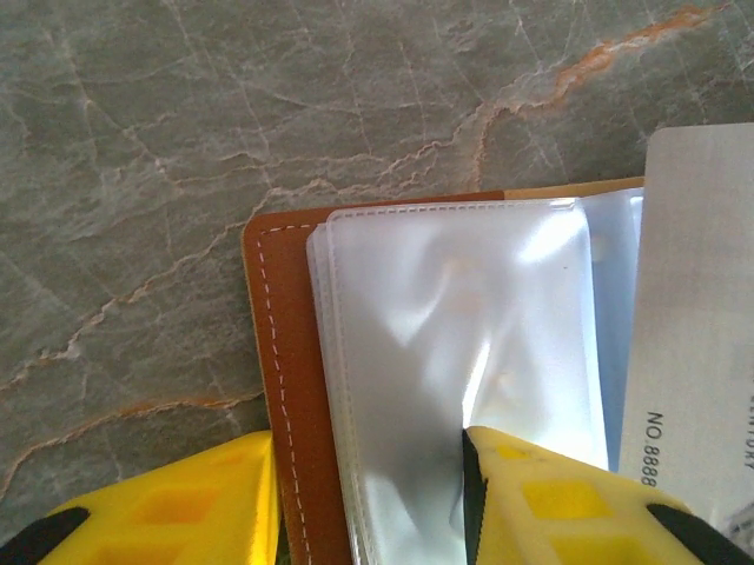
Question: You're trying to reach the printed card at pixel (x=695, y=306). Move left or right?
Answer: right

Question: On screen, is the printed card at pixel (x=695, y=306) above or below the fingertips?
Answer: above

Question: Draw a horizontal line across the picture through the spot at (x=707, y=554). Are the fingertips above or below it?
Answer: above

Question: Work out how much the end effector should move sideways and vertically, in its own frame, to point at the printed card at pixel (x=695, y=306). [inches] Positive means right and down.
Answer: 2.4, -1.1

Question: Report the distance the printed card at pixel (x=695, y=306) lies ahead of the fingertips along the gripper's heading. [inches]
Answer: 0.4

